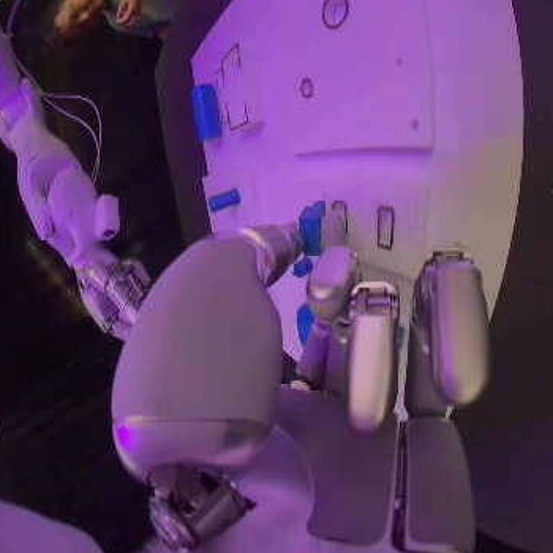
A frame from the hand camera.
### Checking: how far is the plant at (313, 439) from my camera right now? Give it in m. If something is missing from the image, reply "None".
None

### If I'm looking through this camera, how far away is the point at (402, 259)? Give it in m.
0.129

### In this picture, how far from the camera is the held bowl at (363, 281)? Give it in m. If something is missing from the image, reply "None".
None

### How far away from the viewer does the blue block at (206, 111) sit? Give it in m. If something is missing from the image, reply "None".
0.219

